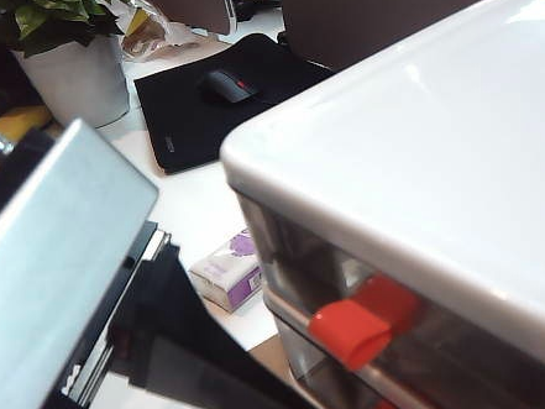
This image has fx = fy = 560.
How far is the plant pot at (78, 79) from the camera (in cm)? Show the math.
Physical size ≈ 12.9 cm
Opposite edges: (40, 92), (124, 76)
Apparent size = √((124 - 40)² + (92 - 76)²) = 86 px
Distance from the camera = focal length · physical size / apparent size = 560 · 12.9 / 86 = 84.0 cm
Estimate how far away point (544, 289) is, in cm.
9.6
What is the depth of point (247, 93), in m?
0.809
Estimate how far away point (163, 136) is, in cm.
77.9
